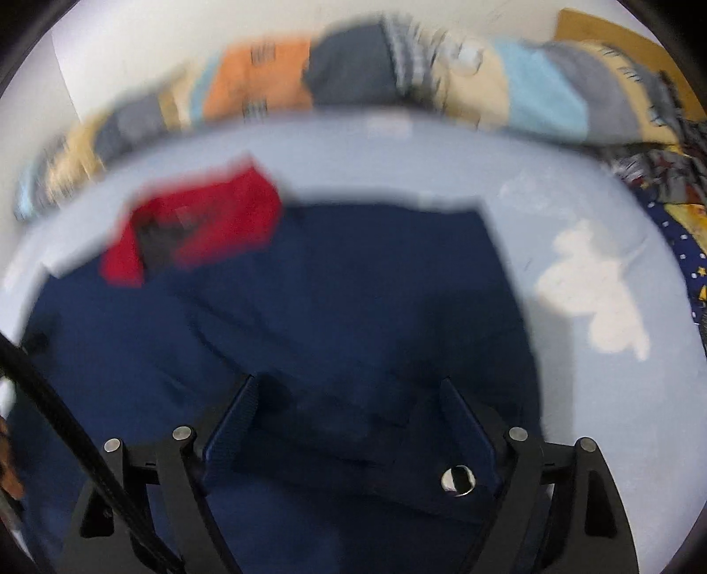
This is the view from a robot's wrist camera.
For this image, determine the depth of the garment at (332, 287). Tell me briefly.
Answer: Approximately 5.5 in.
Which one is less deep in the scene, pixel (351, 96) or pixel (167, 319)? Answer in a sentence.
Answer: Pixel (167, 319) is nearer.
Ranking pixel (295, 309) and pixel (304, 241) by distance from the camera, which comes out farther? Answer in a sentence.
Answer: That would be pixel (304, 241).
hey which is further back, pixel (374, 491) or pixel (415, 301)
Answer in a sentence.
Answer: Pixel (415, 301), it's more distant.
What's the depth to pixel (242, 313)? Answer in a sentence.
Answer: That's 5.3 in.
Tell me how far it is between pixel (415, 301) and the garment at (332, 287). Answer in a sentence.
Answer: The distance is about 1.7 in.
